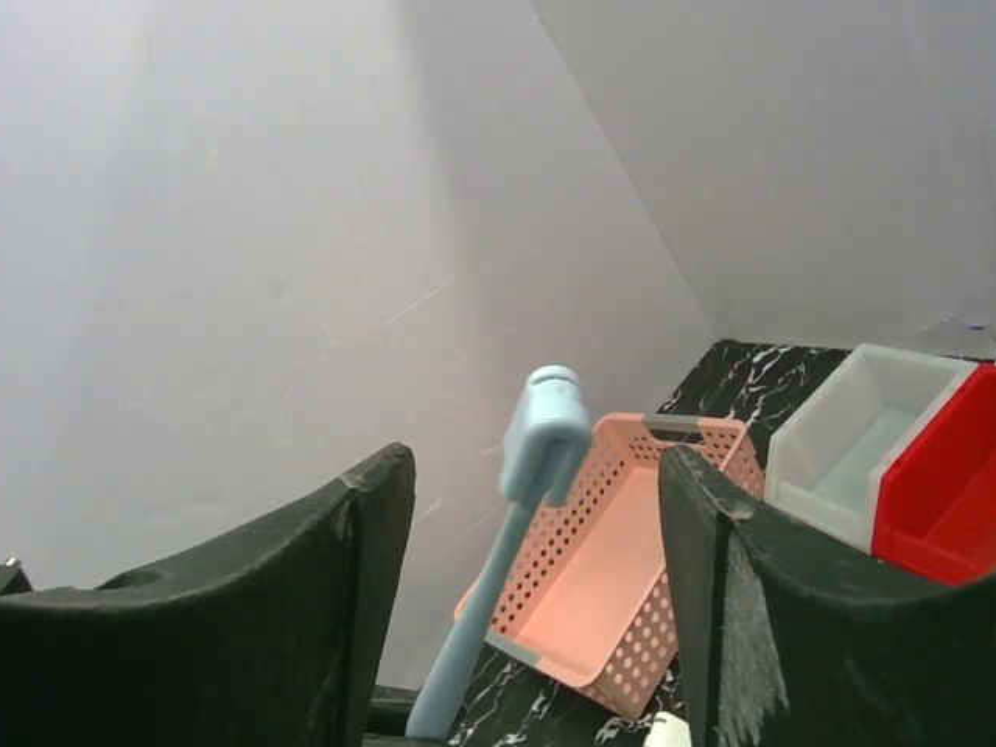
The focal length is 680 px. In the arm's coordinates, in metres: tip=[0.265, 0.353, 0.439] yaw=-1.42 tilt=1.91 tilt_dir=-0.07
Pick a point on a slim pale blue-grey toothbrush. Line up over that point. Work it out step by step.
Slim pale blue-grey toothbrush: pixel (550, 434)
Where the gripper would land: (532, 460)
Error right in the picture ≈ 0.008 m
Error up in the picture ≈ -0.004 m
Picture right, in the arm's axes = (cos(yaw), sin(yaw)) = (cos(-1.42), sin(-1.42)) = (0.150, -0.989)
Picture up, in the arm's axes = (-sin(yaw), cos(yaw)) = (0.989, 0.150)
Move = error right * picture right + error up * picture up = 0.008 * (0.150, -0.989) + (-0.004) * (0.989, 0.150) = (-0.003, -0.009) m
Target = tip + move = (0.265, 0.353) + (-0.003, -0.009) = (0.262, 0.344) m
Length of the move = sqrt((-0.003)^2 + (-0.009)^2) = 0.009 m
Already lined up (within 0.02 m)? 0.009 < 0.02, so yes
